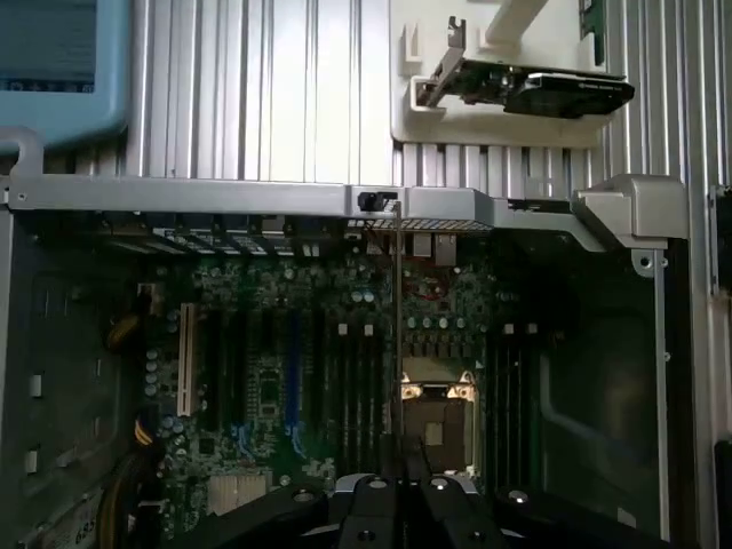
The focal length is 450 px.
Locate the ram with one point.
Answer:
(397, 332)

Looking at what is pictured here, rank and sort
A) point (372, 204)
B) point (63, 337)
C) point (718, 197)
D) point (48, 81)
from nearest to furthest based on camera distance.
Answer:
point (372, 204), point (63, 337), point (48, 81), point (718, 197)

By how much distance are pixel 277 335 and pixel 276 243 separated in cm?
10.0

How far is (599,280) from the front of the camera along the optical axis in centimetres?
30.5

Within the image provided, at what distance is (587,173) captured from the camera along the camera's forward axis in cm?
42.1

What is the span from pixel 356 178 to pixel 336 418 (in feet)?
0.673

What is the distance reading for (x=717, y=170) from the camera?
43.3 centimetres

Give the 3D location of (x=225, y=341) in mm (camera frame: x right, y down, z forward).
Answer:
(-112, 50, 362)

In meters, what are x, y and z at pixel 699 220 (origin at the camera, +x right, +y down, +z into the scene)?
(0.322, -0.057, 0.428)

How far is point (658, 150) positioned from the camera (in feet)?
1.407

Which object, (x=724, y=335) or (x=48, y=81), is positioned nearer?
(x=48, y=81)

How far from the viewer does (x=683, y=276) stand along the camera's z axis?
24.2 cm

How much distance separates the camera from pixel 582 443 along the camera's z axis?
1.075ft

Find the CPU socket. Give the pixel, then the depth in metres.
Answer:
(437,413), 0.376 metres

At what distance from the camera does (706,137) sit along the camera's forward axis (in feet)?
1.425

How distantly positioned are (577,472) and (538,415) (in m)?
0.059

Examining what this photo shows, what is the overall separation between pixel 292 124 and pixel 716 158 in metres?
0.409

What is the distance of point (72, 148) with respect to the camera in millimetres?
353

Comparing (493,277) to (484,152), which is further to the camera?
(484,152)
